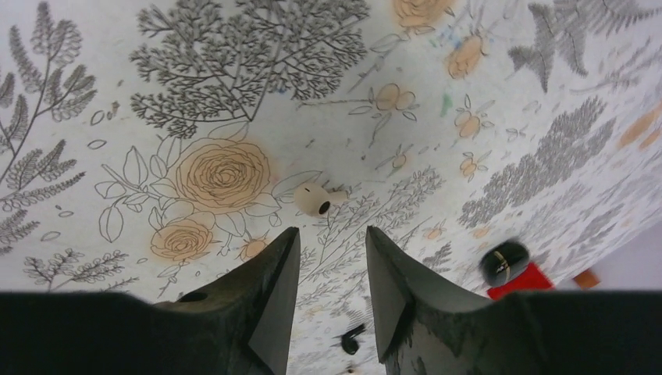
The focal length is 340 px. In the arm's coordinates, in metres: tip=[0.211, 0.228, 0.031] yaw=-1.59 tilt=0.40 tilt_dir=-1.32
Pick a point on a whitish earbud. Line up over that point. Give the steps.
Whitish earbud: pixel (316, 199)
Going straight down, the gripper lands at: (311, 191)
Offset right in the image: about 0.002 m
Offset up in the image: about -0.007 m
Image right, in the arm's axes = (cos(yaw), sin(yaw)) = (cos(-1.59), sin(-1.59)) = (-0.019, -1.000)
Image up, in the arm's axes = (-sin(yaw), cos(yaw)) = (1.000, -0.019)
Move = offset right * image right + offset up * image up = 0.002 * (-0.019, -1.000) + (-0.007) * (1.000, -0.019) = (-0.007, -0.002) m
New position = tip + move = (0.211, 0.228) + (-0.007, -0.002) = (0.204, 0.226) m
Distance to move = sqrt((-0.007)^2 + (-0.002)^2) = 0.007 m
Lined up to begin with (within 0.02 m)? 0.007 < 0.02, so yes
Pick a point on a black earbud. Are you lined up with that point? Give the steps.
Black earbud: pixel (351, 340)
Going straight down, the gripper lands at: (311, 191)
Offset right in the image: about 0.027 m
Offset up in the image: about -0.202 m
Image right, in the arm's axes = (cos(yaw), sin(yaw)) = (cos(-1.59), sin(-1.59)) = (-0.019, -1.000)
Image up, in the arm's axes = (-sin(yaw), cos(yaw)) = (1.000, -0.019)
Move = offset right * image right + offset up * image up = 0.027 * (-0.019, -1.000) + (-0.202) * (1.000, -0.019) = (-0.203, -0.023) m
New position = tip + move = (0.211, 0.228) + (-0.203, -0.023) = (0.008, 0.205) m
Distance to move = sqrt((-0.203)^2 + (-0.023)^2) = 0.204 m
Lined up (within 0.02 m)? 0.204 >= 0.02, so no
